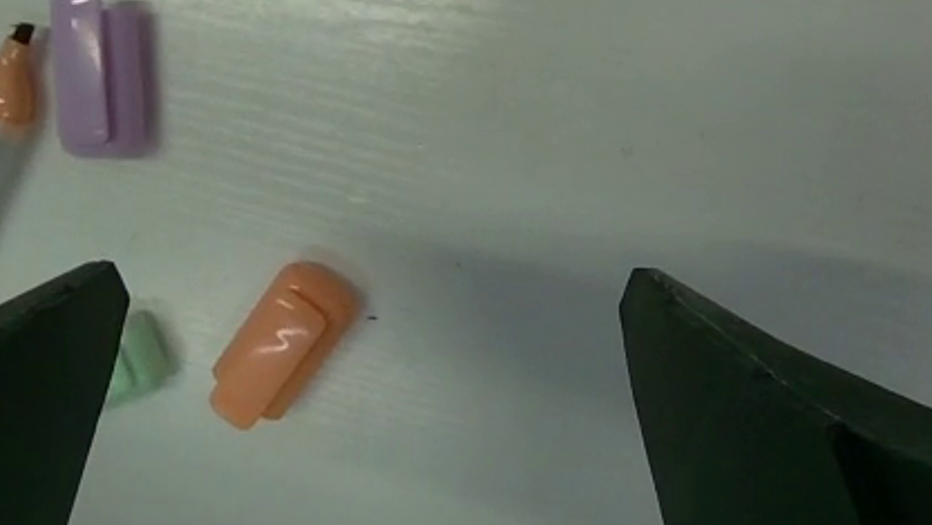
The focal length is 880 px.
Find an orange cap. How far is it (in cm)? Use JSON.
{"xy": [305, 311], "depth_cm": 22.8}
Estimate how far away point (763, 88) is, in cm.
21.3
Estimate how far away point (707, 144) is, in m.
0.217
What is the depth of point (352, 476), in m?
0.246
